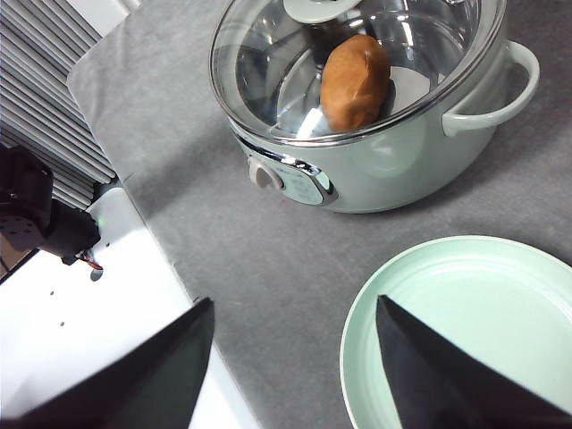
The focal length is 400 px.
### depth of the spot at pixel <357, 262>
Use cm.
Somewhere near 38.3 cm.

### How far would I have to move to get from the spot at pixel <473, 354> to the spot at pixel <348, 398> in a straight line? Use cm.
Around 10.2 cm.

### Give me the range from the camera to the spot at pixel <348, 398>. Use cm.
It's about 31.4 cm away.

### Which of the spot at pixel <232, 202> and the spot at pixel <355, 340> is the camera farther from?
The spot at pixel <232, 202>, by depth.

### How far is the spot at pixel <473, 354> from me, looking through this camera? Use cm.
I'd say 31.4 cm.

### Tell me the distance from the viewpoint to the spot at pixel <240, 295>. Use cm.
Depth: 41.4 cm.

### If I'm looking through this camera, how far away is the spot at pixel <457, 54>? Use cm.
Depth: 35.8 cm.

